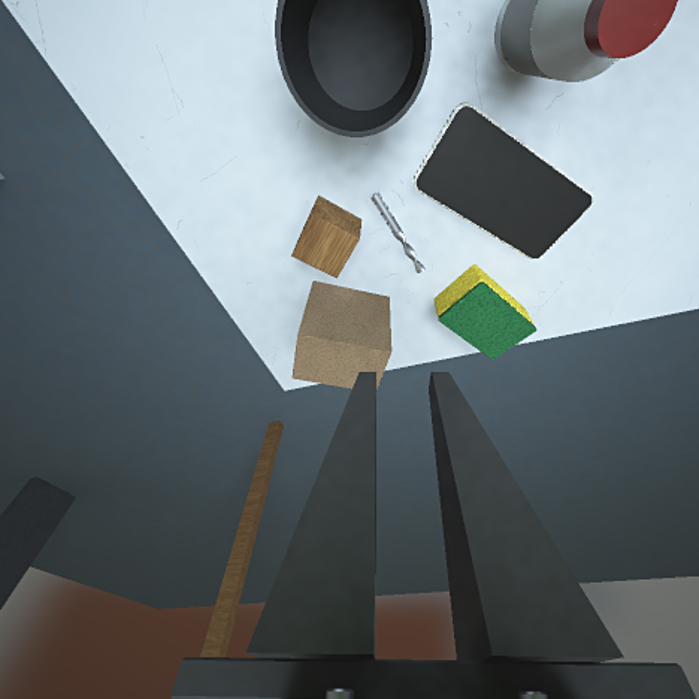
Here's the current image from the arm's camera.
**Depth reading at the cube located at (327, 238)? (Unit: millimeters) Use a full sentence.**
Looking through the camera, the cube located at (327, 238) is about 286 millimetres away.

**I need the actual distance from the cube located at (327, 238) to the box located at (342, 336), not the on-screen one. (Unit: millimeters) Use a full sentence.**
As the crow flies, the cube located at (327, 238) to the box located at (342, 336) is 88 millimetres.

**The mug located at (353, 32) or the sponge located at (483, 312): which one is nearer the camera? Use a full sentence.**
Between the mug located at (353, 32) and the sponge located at (483, 312), the one closer to the camera is the mug.

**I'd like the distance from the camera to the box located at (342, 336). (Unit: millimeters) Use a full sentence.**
By my estimate, the box located at (342, 336) is 312 millimetres from the camera.

